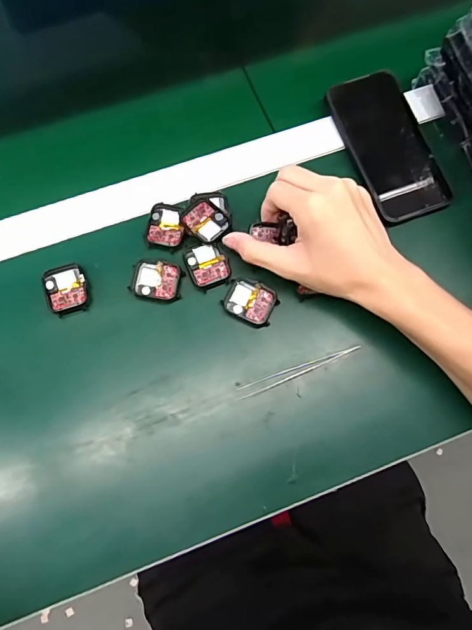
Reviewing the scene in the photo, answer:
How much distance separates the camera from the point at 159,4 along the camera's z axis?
3.860 ft

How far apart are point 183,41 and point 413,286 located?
3.950 ft

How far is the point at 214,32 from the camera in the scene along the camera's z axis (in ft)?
4.064

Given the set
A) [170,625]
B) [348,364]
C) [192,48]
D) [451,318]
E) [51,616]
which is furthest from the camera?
[192,48]

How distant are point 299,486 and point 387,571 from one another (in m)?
0.202

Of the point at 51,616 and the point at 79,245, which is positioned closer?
the point at 79,245

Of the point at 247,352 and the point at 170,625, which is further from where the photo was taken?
the point at 170,625

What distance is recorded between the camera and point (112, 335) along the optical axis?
0.397 m

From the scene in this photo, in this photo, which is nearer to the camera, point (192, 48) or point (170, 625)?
point (170, 625)

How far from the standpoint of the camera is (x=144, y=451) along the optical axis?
37.5 cm

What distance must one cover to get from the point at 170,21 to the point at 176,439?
1.245 meters

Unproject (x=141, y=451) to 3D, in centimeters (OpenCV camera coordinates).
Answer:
(-8.1, 11.7, 37.5)

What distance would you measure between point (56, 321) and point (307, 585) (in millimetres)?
398

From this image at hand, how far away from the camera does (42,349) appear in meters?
0.392

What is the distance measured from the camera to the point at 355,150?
44.0 centimetres

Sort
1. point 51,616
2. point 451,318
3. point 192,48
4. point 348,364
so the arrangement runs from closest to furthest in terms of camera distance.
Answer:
point 451,318 < point 348,364 < point 51,616 < point 192,48

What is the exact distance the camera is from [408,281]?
1.175 ft

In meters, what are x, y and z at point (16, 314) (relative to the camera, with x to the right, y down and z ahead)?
(-0.199, -0.001, 0.396)

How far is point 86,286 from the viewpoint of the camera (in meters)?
0.403

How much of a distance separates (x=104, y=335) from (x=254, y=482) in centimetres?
18.5

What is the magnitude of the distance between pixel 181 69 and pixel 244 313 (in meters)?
1.173

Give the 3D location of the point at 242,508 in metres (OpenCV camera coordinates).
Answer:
(0.006, 0.160, 0.361)

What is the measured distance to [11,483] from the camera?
1.208 ft
